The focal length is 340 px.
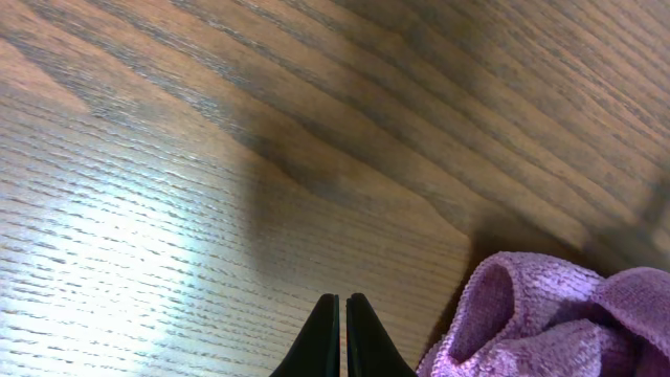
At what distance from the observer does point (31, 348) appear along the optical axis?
0.118 meters

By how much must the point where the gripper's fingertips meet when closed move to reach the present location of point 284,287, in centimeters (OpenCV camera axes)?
(-2.1, 0.6, 4.2)

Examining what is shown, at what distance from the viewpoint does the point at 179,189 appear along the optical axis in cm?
12.1

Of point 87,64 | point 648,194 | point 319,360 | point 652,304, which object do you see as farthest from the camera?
point 648,194

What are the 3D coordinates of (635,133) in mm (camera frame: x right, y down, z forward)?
(151, -28, 171)

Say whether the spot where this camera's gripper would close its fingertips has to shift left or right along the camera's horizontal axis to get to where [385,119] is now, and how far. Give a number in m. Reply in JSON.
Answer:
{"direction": "right", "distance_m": 0.020}

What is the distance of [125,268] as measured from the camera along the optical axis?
12.1cm

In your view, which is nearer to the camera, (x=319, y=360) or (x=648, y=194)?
(x=319, y=360)

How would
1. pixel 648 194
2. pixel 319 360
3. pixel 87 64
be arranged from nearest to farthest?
pixel 319 360
pixel 87 64
pixel 648 194

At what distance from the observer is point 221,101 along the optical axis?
119 millimetres

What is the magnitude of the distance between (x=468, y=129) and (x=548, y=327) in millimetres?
91

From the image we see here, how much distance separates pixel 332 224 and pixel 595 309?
12.4 cm

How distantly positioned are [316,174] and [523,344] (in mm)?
105

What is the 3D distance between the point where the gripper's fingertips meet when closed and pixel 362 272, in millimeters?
52

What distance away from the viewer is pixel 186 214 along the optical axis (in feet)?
0.403

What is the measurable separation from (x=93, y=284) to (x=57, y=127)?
5.5 cm

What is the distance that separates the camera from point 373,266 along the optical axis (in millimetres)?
146

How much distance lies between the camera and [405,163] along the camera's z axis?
14.1 centimetres

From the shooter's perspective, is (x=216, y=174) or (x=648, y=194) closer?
(x=216, y=174)

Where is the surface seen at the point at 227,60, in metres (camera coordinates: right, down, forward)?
(-0.038, -0.045, 0.117)

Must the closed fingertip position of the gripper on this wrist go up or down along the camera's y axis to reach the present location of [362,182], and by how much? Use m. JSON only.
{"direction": "up", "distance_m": 0.036}

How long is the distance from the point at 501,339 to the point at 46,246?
0.174m

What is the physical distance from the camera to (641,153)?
0.174m

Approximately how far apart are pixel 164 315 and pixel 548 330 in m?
0.154

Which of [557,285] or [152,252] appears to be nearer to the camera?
[152,252]

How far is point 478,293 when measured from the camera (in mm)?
154

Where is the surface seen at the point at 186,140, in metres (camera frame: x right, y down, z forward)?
(-0.053, -0.017, 0.118)
